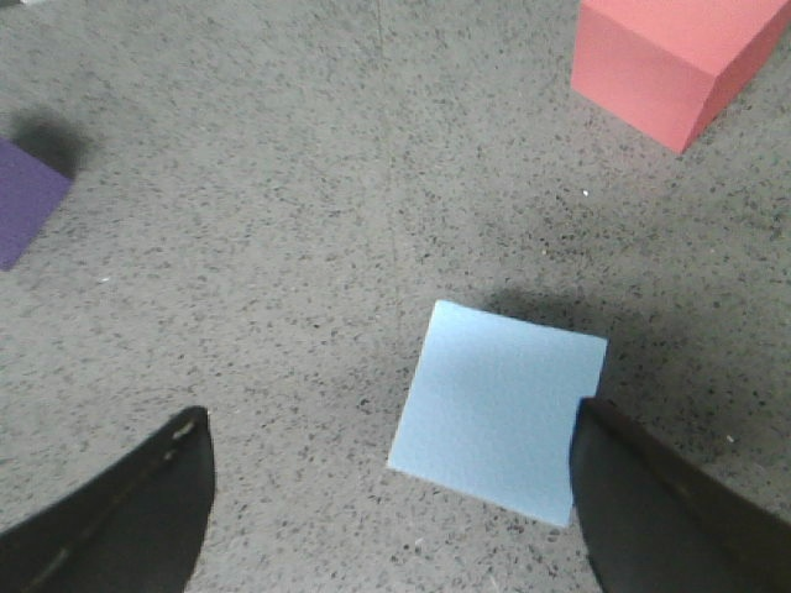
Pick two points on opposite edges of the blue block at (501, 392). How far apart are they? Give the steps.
Actual size ≈ 5.9 cm
Edges: (477, 496), (518, 320)
Apparent size = √((518 − 477)² + (496 − 320)²) = 181 px
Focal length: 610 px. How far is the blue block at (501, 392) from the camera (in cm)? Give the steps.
Distance from the camera = focal length × actual size ÷ apparent size = 610 × 5.9 ÷ 181 = 19.9 cm
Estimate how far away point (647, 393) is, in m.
0.250
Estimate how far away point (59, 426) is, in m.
0.300
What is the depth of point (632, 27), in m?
0.236
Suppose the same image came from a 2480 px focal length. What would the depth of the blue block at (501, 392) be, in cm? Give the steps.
Distance from the camera = focal length × actual size ÷ apparent size = 2480 × 5.9 ÷ 181 = 80.8 cm
